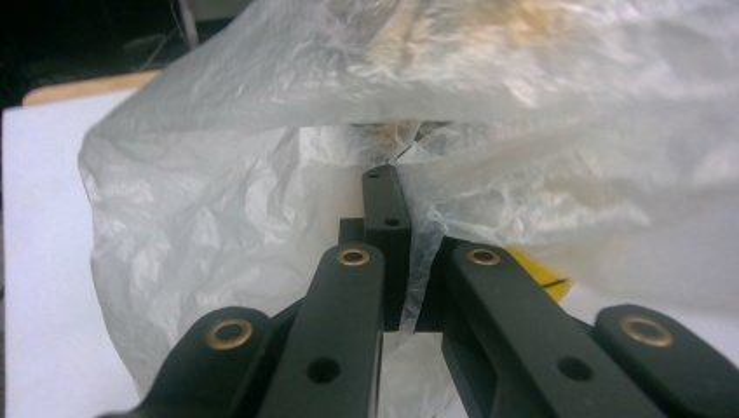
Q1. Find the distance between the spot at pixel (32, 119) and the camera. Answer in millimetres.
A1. 324 millimetres

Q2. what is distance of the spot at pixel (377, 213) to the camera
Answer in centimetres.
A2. 9.0 centimetres

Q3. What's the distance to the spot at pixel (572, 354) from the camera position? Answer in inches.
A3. 2.1 inches

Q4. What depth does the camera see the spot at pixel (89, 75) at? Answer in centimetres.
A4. 152.1 centimetres

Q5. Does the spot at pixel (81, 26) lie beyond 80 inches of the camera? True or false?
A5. false

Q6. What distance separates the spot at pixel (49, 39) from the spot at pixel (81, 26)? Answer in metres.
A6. 0.203 metres

